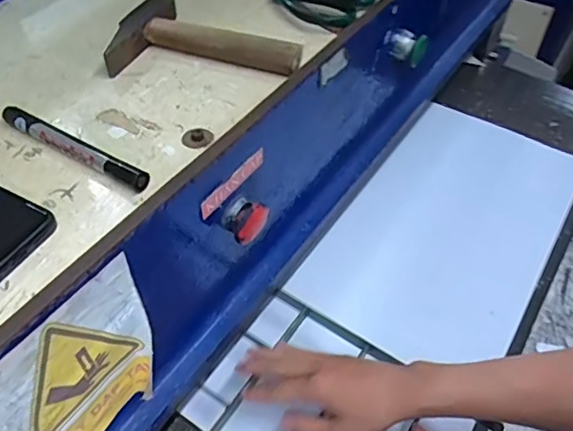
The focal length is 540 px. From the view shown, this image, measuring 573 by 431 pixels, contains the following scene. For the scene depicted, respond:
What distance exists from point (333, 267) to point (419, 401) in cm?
76.3

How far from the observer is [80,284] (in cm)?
32.9

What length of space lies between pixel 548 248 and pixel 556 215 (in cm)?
8.0

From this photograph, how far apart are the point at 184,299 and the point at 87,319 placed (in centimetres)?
12.7

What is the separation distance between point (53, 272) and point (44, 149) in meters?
0.120

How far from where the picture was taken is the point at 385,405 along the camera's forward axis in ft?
1.583

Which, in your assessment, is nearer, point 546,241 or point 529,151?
point 529,151

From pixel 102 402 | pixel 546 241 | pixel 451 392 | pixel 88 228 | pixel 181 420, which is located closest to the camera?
pixel 88 228

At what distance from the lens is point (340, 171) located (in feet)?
2.184

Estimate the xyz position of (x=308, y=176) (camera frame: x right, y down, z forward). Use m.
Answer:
(0.024, -0.043, 0.581)

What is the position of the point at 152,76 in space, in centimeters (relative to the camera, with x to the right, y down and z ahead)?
(-12.0, -12.4, 47.9)

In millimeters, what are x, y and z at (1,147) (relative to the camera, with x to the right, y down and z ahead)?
(-221, -53, 415)

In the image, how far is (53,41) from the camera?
20.03 inches

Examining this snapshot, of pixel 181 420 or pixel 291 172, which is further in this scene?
pixel 181 420

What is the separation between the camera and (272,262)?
1.871ft

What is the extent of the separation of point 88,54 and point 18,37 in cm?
7.8

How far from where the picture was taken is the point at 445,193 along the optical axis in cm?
107.4

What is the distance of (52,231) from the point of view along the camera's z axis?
359 mm

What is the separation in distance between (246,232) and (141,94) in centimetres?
15.1

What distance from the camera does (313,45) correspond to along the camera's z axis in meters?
0.513

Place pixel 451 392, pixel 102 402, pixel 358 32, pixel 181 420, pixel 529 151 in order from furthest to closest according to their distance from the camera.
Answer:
pixel 529 151 > pixel 181 420 > pixel 358 32 > pixel 451 392 > pixel 102 402

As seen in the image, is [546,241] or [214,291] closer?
[214,291]

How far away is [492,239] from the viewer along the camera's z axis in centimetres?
108.0
